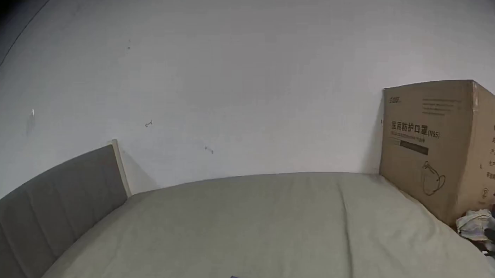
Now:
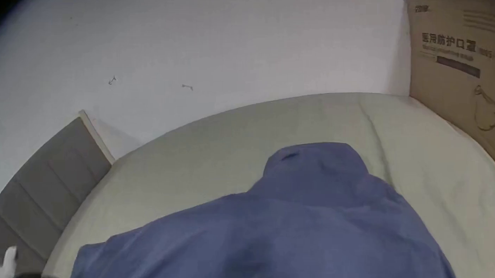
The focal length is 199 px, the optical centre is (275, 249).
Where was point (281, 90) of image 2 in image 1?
[279, 166]
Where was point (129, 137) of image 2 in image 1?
[148, 178]
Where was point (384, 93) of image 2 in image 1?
[358, 172]
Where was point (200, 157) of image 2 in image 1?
[220, 208]
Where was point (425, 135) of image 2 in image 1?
[379, 203]
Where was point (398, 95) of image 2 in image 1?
[370, 173]
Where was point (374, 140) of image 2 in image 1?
[341, 208]
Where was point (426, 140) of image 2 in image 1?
[379, 207]
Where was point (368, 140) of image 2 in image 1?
[337, 208]
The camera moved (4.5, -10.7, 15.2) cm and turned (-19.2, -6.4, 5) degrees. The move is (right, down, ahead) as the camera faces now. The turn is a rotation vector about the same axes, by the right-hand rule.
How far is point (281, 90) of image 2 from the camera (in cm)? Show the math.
Match in image 1: (279, 166)
Lens distortion: too large to triangulate
Depth ≈ 61.8 cm
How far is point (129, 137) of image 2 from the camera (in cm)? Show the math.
Match in image 1: (148, 178)
Lens distortion: too large to triangulate
Depth ≈ 71.6 cm
